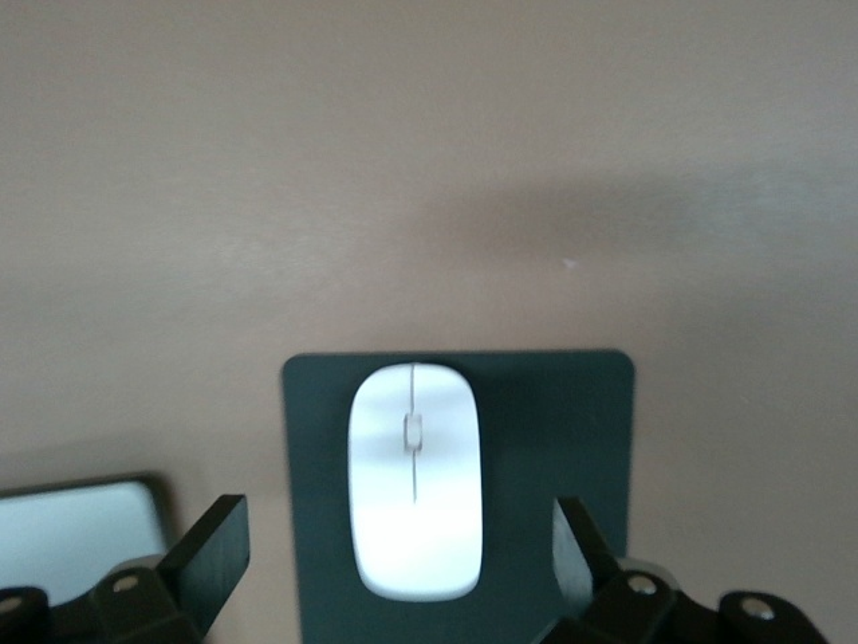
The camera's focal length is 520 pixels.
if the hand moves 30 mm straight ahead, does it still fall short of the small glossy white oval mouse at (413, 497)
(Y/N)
Y.
